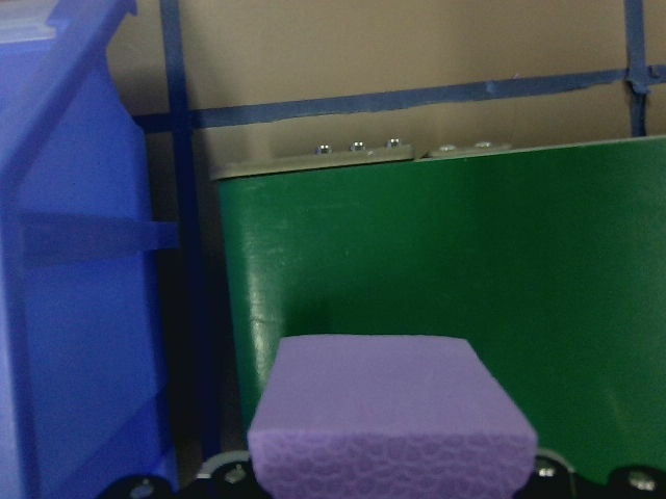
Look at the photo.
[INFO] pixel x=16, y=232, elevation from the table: 5 in
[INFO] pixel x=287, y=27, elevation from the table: 0 in
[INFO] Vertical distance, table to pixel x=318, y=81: 0 in
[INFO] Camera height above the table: 10 in
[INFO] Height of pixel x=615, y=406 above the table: 3 in
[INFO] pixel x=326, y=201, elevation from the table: 3 in
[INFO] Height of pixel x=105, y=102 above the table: 2 in
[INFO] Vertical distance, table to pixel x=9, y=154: 5 in
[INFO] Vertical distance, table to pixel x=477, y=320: 3 in
